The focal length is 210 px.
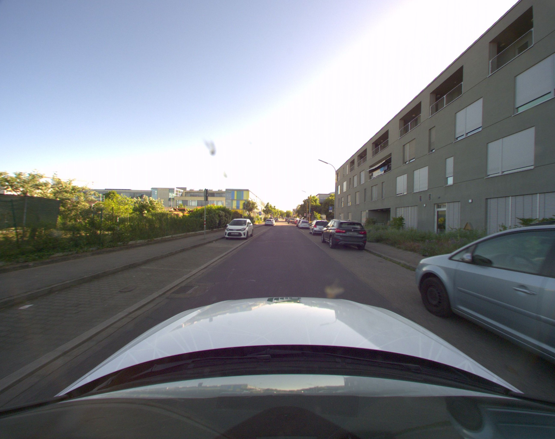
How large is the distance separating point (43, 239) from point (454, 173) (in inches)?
982

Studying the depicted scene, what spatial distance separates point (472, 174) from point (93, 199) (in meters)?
24.2

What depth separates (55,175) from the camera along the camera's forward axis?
8.34 m

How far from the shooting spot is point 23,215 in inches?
252

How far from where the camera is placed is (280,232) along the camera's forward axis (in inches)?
945

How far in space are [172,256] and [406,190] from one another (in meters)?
26.0

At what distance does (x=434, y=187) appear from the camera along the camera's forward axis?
20.1m

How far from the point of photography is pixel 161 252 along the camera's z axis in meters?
8.15

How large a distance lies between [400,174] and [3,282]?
1219 inches

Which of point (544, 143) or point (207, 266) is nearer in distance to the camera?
point (207, 266)

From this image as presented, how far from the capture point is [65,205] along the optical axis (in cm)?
788

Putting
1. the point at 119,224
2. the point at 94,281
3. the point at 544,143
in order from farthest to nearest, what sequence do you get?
1. the point at 544,143
2. the point at 119,224
3. the point at 94,281

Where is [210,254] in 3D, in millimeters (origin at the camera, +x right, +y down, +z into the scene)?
(-3050, 1536, 8914)

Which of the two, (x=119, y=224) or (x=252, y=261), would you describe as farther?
(x=119, y=224)

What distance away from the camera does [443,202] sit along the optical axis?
18958mm

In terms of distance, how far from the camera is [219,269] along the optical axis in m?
6.52

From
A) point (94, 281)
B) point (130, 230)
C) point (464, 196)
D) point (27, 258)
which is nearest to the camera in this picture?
point (94, 281)

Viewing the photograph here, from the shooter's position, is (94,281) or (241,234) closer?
(94,281)

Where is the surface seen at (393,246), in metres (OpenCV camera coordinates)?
(6.39, 1.57, 11.87)

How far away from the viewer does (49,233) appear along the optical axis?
5887 millimetres

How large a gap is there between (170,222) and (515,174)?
70.6ft

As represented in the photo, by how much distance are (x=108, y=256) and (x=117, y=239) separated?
5.35 ft

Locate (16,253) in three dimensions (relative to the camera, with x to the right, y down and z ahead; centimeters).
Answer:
(-675, 88, 529)
